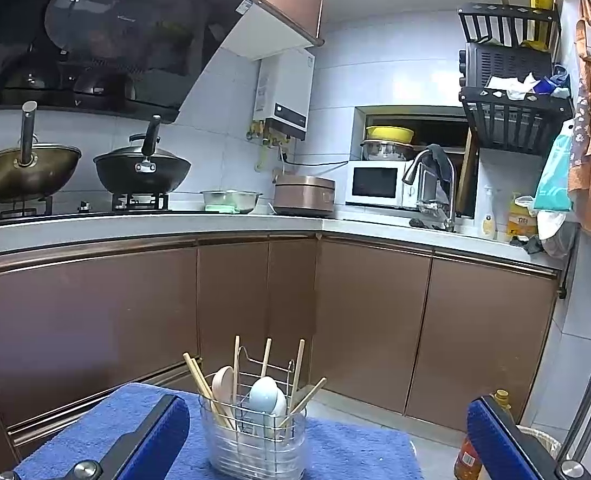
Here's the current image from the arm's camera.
| depth of the beige spoon near <223, 383> | 15.7 inches |
| camera proximity the light blue spoon near <262, 395> vs the point at <407, 127> | The light blue spoon near <262, 395> |
| nearer of the point at <400, 130> and the point at <513, 185> | The point at <513, 185> |
| 3D distance between the point at <98, 320> and the light blue spoon near <262, 395> | 17.6 inches |
| camera depth of the point at <178, 101> | 47.6 inches |
| shallower of the point at <98, 320> and the point at <258, 368> | The point at <98, 320> |
| the point at <416, 339> depth from viewpoint | 42.9 inches |
